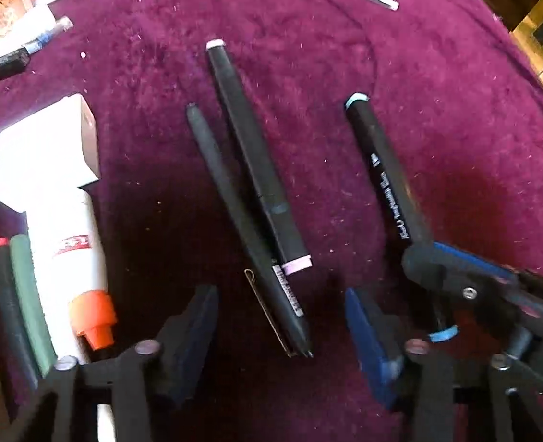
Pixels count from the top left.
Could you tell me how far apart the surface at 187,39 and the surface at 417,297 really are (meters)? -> 0.224 m.
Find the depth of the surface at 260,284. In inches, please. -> 5.1 in.
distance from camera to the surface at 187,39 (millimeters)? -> 176 mm.
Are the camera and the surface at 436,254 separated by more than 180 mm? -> No.
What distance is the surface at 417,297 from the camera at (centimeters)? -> 14.4 cm.
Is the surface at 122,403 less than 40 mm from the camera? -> No.
